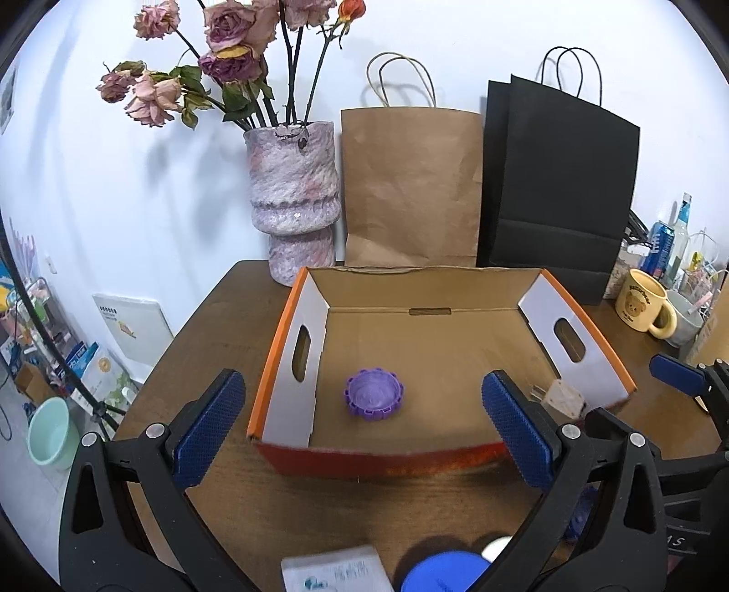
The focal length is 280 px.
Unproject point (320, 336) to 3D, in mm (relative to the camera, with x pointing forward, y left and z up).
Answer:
(312, 47, -54)

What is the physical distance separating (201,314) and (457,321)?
1.179ft

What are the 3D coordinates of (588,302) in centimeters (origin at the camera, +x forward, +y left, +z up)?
(36.7, -38.9, -2.3)

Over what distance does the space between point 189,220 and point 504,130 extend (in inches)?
22.72

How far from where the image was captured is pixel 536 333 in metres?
0.31

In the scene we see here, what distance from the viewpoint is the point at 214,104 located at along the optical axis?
252 mm

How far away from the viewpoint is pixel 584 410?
7.86 inches

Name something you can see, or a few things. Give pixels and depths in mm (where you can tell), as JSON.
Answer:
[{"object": "brown paper bag", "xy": [410, 186], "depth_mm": 365}, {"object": "pink vase", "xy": [294, 200], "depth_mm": 327}, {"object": "white plug adapter", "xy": [564, 396], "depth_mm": 200}, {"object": "open cardboard box", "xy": [292, 346], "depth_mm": 243}, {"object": "white card", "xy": [335, 569]}, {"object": "black paper bag", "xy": [556, 181], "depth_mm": 289}]

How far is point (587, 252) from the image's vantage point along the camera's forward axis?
32.8 cm

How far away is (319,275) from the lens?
1.103 ft

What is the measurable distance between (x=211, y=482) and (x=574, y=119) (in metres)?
0.57

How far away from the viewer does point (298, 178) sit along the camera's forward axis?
1.043 ft

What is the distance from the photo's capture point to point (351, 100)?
0.36m

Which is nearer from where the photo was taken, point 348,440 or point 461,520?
point 461,520

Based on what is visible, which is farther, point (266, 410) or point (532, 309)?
point (532, 309)

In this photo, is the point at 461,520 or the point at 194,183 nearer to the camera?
the point at 461,520

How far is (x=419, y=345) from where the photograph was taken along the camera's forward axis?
1.029 feet

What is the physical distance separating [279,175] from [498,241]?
0.29 m
